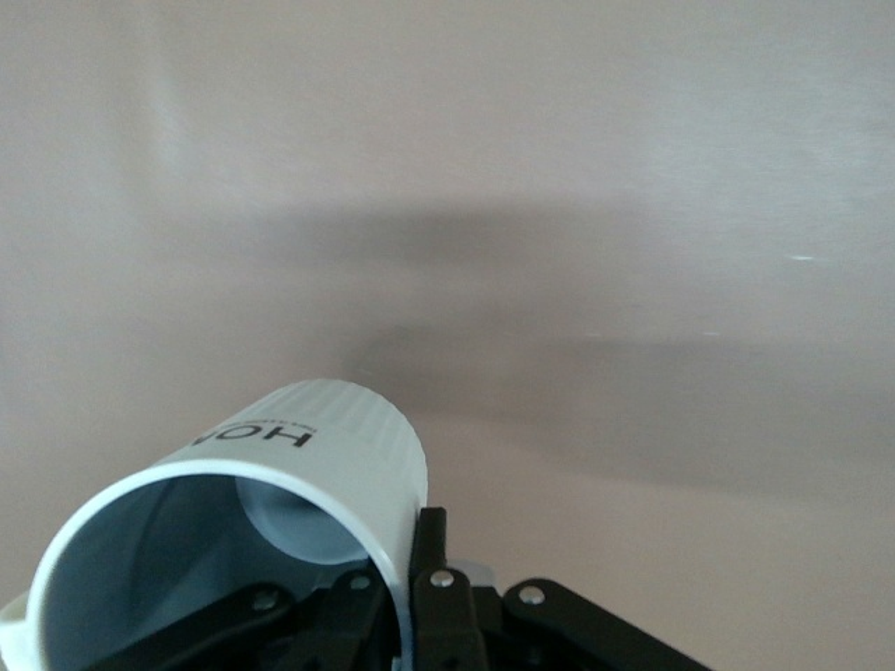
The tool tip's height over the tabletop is 16 cm.
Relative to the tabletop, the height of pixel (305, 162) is 0 cm.
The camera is 29 cm above the tabletop.
